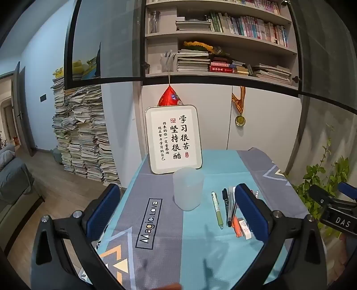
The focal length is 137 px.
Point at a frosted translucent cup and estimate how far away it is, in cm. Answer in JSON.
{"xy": [188, 188], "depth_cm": 29.7}
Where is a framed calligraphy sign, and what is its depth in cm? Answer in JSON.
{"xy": [174, 138], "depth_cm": 48.2}
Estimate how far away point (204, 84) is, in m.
0.674
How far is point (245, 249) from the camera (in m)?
0.207
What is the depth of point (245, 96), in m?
0.664
